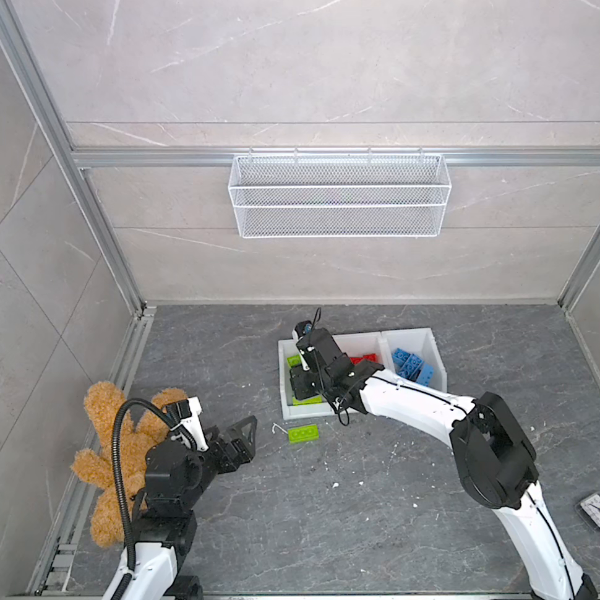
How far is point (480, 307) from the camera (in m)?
1.24
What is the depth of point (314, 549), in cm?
83.3
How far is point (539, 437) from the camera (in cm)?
97.9
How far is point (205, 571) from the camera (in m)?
0.81
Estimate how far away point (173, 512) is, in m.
0.65
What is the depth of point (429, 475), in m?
0.92
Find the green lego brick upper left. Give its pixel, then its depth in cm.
(311, 432), 97.8 cm
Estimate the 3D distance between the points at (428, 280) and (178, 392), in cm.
70.0
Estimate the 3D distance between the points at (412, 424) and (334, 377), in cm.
16.5
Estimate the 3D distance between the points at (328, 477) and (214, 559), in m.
0.26
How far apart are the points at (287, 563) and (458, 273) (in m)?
0.82
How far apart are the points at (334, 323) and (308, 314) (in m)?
0.07
